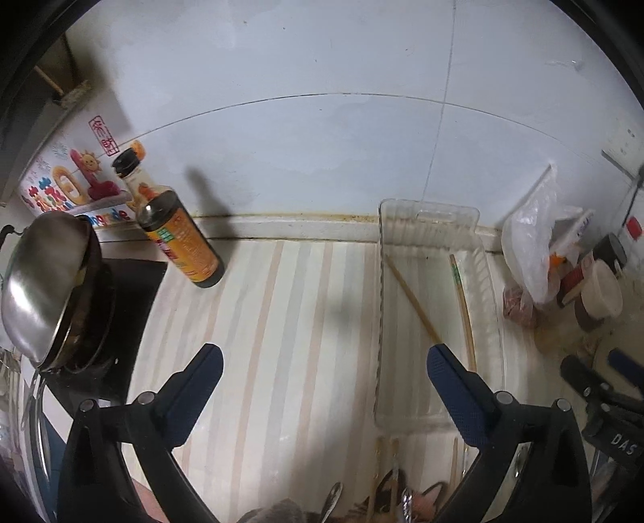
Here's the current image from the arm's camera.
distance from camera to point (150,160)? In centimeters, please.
That's 28.1 cm.
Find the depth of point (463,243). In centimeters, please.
Estimated at 35.0 cm.
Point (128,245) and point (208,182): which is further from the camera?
Point (128,245) is the more distant one.
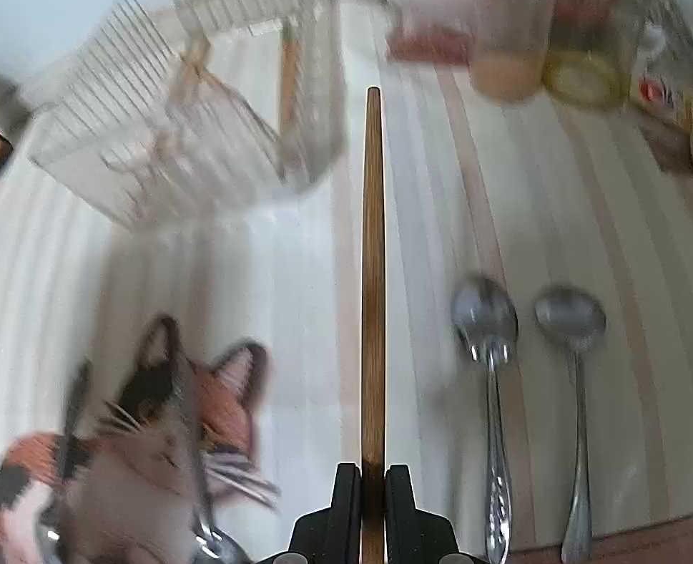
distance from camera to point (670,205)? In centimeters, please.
That's 25.3 cm.
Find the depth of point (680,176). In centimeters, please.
Estimated at 26.1 cm.
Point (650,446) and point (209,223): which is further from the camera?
Point (209,223) is the more distant one.
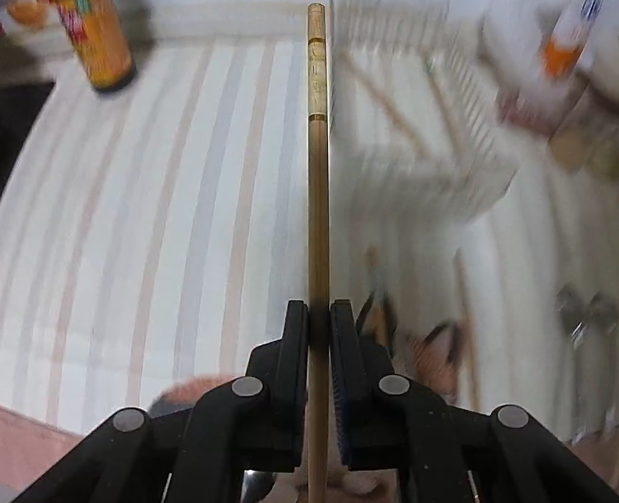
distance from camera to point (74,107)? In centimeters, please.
That's 39.3 cm.
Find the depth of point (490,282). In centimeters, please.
Estimated at 32.9 cm.
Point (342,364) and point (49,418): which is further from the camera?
Point (49,418) is the more distant one.
